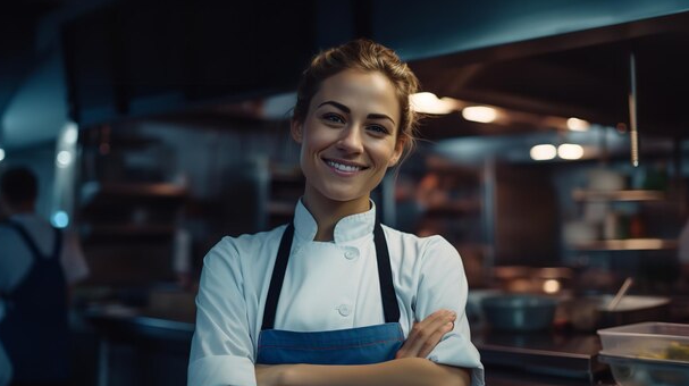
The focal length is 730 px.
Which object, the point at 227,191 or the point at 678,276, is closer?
the point at 678,276

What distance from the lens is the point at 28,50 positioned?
5357 mm

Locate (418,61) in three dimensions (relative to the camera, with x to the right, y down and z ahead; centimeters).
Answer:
(26, -46, 258)

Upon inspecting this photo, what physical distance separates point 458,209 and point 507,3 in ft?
19.8

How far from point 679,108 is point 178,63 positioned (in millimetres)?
2691

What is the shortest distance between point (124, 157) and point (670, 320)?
15.3 ft

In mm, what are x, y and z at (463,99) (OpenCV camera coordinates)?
(518, -407, 3168)

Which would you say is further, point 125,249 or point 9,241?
point 125,249

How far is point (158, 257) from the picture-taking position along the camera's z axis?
6369 millimetres

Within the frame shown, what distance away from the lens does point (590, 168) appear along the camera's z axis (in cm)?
779

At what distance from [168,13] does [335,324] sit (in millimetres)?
2629

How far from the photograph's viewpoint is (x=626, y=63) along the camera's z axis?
9.69ft

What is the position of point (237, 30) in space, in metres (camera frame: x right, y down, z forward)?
(-0.49, -0.75, 3.34)

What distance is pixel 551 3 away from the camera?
2.22 metres

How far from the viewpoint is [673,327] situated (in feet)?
6.61

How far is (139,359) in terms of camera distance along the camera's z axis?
364 cm

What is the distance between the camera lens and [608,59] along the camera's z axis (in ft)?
9.58

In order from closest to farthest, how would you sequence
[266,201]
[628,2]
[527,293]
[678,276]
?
[628,2] → [527,293] → [678,276] → [266,201]

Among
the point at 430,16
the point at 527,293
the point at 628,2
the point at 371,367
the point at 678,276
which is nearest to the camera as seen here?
the point at 371,367

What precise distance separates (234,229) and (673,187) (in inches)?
163

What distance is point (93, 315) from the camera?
3845mm

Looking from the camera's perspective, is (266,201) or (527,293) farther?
(266,201)

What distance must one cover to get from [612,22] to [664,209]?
5.40 metres
